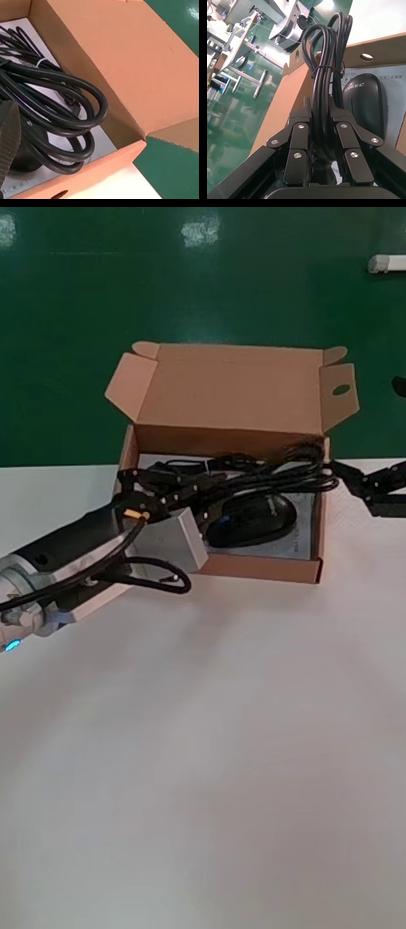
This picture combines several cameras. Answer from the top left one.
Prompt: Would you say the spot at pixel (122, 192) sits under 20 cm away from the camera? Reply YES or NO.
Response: NO

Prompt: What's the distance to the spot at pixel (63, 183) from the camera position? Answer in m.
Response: I'd estimate 0.268 m.

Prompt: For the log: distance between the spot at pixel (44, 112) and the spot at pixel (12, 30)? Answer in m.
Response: I get 0.213 m.

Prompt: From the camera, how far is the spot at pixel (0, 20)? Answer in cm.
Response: Roughly 42.3 cm from the viewpoint.

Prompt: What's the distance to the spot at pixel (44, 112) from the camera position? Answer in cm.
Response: Its depth is about 23.4 cm.

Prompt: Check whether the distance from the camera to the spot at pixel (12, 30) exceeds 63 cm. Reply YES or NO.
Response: NO

